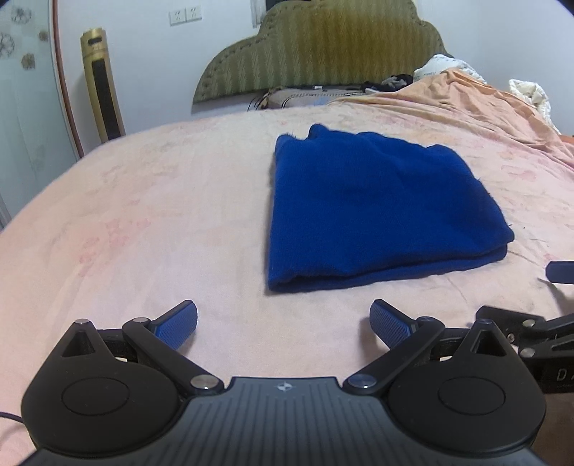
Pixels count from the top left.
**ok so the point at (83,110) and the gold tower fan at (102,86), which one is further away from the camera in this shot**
the point at (83,110)

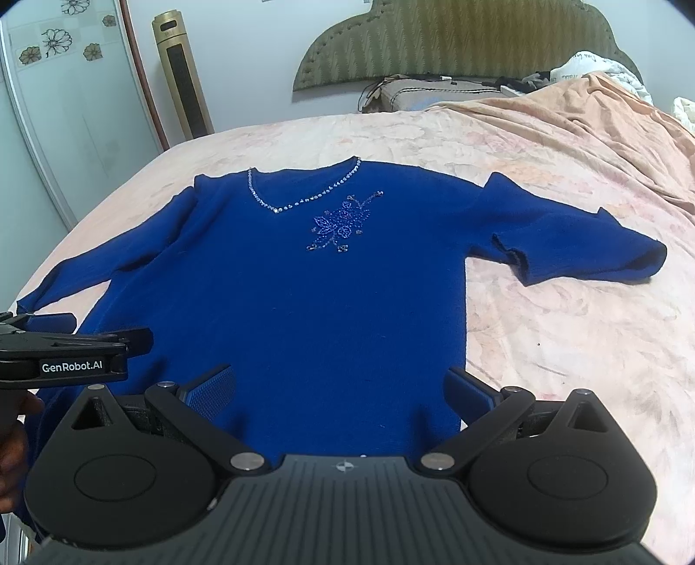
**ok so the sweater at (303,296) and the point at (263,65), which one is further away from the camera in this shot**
the point at (263,65)

